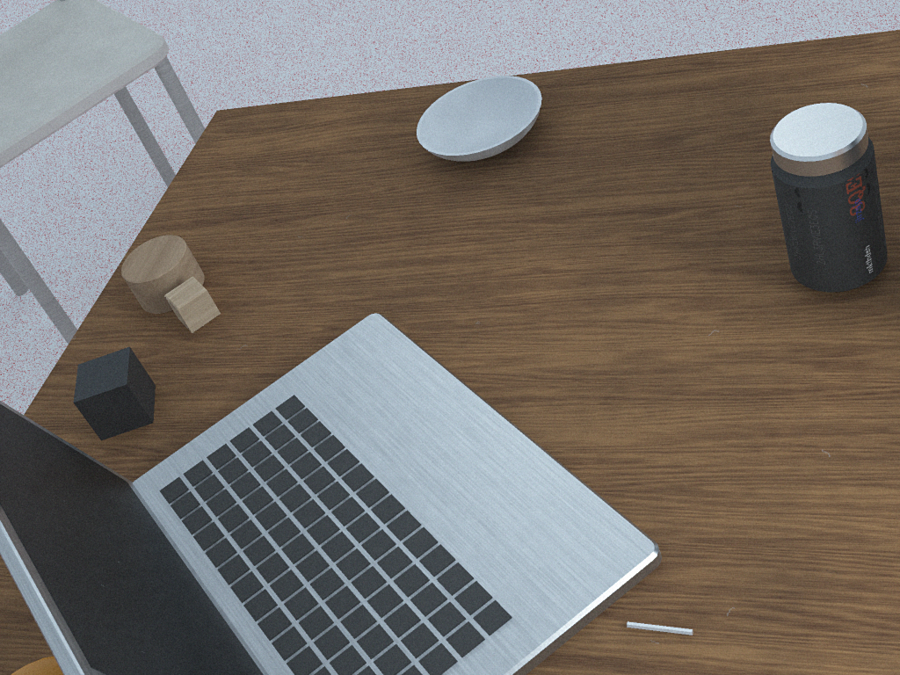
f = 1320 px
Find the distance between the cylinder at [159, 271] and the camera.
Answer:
41 inches
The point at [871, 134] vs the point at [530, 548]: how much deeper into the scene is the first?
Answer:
7 inches
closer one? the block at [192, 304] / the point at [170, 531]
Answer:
the point at [170, 531]
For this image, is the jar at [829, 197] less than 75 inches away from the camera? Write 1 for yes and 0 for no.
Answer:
1
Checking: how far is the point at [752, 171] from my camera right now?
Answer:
37 inches
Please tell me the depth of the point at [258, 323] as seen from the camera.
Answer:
39 inches
